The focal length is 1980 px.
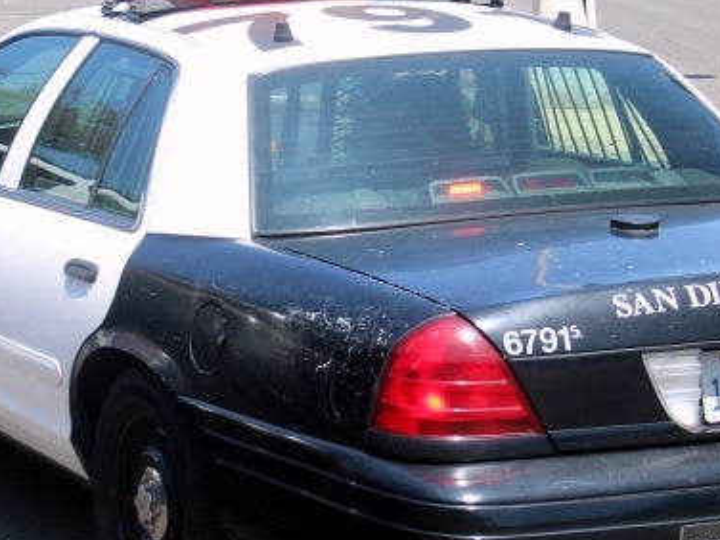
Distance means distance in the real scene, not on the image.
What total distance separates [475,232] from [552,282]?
48 cm

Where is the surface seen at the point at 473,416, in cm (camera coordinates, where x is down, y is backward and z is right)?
(31, -423, 24)

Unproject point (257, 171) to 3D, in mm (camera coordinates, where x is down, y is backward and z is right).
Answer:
(-248, -4978, -258)

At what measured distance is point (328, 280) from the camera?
14.8 ft

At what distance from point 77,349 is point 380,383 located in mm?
1168

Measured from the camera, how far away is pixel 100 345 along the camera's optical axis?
499 centimetres

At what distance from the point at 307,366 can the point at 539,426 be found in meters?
0.53

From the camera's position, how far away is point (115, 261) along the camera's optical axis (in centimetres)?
504

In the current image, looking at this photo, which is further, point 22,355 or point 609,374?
point 22,355

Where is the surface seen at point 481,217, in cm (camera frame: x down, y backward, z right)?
(-13, -499, 31)

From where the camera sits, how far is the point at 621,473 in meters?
4.28

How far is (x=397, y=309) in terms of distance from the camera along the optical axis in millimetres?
4329

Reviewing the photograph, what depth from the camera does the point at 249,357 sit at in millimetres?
4537

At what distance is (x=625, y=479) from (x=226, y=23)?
6.54 ft

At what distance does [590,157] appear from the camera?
5449 millimetres

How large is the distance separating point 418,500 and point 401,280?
546mm

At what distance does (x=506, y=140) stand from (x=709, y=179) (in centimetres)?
58

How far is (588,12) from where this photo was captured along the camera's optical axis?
13.4 m

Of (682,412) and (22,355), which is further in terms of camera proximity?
(22,355)

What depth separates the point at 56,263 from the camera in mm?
5295
